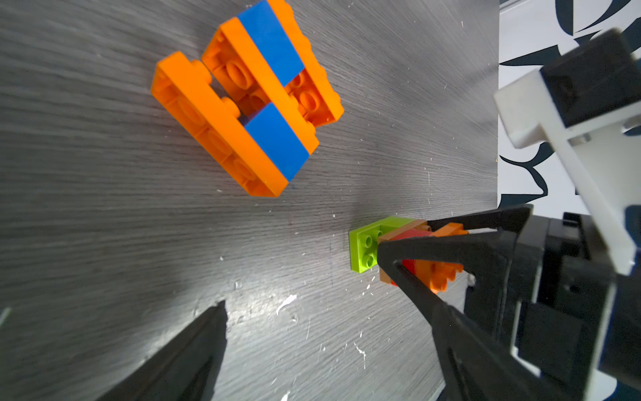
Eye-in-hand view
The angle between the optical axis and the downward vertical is 41 deg.
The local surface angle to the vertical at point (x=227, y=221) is 90 deg.
